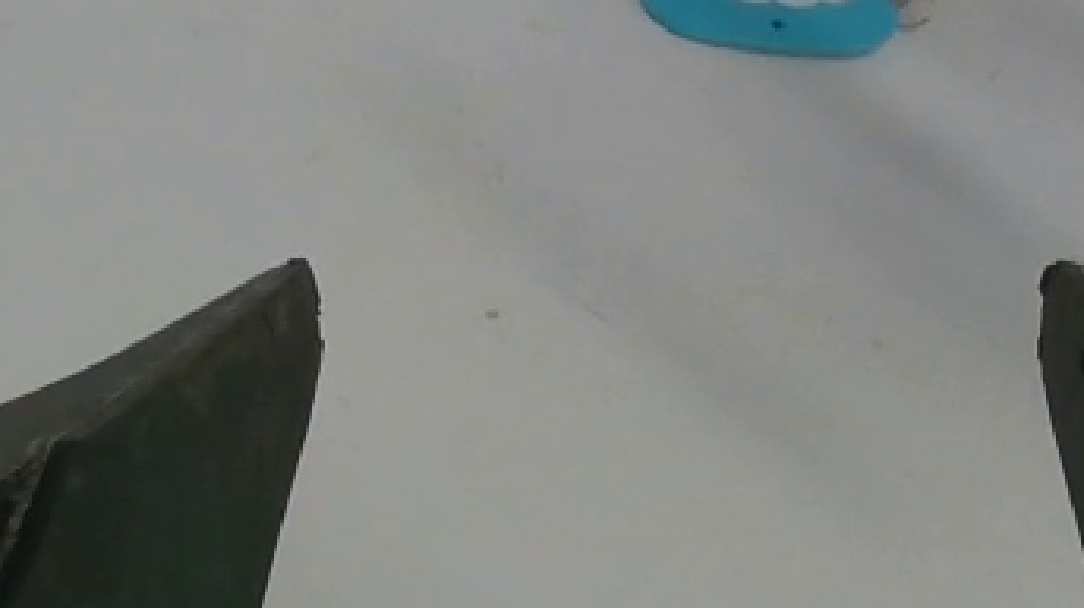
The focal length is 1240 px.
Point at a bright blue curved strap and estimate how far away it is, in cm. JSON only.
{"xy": [836, 29], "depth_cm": 55.3}
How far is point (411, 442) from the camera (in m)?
0.394
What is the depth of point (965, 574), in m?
0.422
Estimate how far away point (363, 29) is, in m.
0.484
